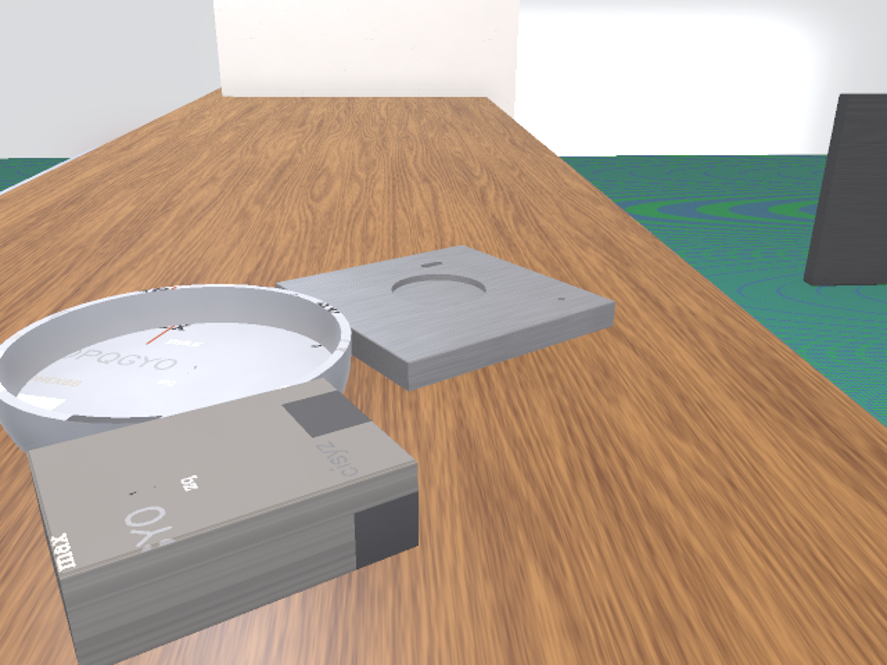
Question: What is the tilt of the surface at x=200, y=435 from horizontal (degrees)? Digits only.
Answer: 0

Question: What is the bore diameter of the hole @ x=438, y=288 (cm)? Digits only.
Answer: 5.3

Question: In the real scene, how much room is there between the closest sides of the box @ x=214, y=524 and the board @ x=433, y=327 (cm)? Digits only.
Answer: 6.0

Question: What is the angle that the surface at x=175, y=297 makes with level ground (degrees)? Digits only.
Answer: 87

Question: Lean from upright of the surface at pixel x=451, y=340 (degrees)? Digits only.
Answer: 90

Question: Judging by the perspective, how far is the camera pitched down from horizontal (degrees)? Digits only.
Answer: 23

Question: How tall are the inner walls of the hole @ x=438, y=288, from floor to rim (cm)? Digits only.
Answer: 0.4

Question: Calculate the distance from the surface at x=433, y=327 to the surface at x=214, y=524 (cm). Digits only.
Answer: 19.4

